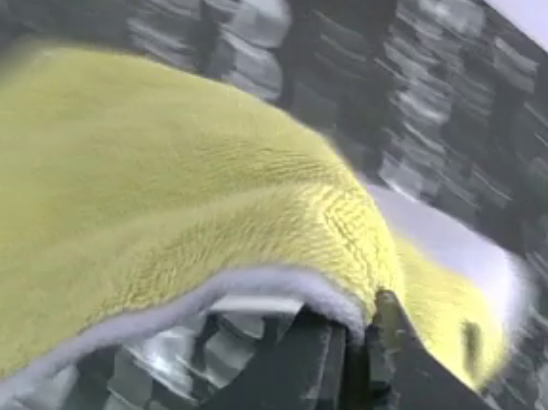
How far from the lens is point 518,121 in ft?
1.815

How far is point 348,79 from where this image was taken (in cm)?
47.0

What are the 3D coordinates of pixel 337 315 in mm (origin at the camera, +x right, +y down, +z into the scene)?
(10, 18, 118)

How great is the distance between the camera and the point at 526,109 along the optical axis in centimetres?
55.8

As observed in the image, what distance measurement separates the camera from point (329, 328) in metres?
0.115

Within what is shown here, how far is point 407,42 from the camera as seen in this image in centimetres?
49.9

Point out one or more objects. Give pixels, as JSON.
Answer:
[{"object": "towel", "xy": [100, 201]}]

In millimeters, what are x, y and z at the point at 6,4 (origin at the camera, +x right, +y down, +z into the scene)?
(-124, -94, 367)

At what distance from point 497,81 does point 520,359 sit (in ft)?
0.687

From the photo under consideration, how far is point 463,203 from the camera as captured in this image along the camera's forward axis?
0.516m

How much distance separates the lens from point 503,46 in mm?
550

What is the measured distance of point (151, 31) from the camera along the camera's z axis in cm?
40.3

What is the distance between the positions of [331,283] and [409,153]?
1.260 ft
